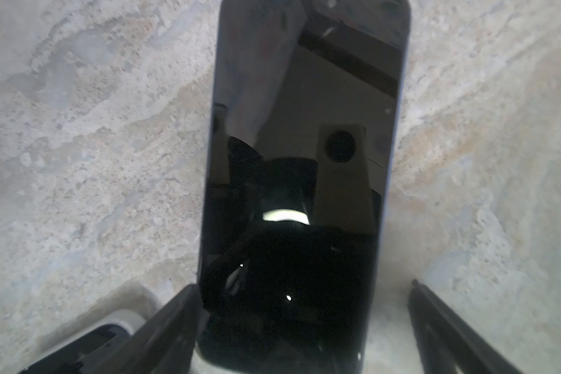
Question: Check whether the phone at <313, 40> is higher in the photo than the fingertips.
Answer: yes

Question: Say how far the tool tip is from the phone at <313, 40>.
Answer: around 93 mm

